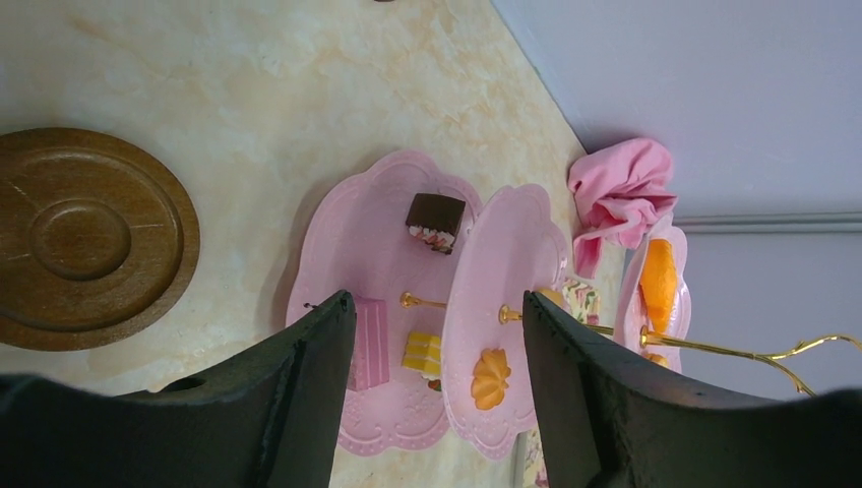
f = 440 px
Input: After a horizontal flip of this photo, the yellow snack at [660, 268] would be on which side of the gripper: right or left?
Output: Left
Input: Sweeping left in the camera image, does the gripper travel away from or toward the yellow snack?
Output: Away from
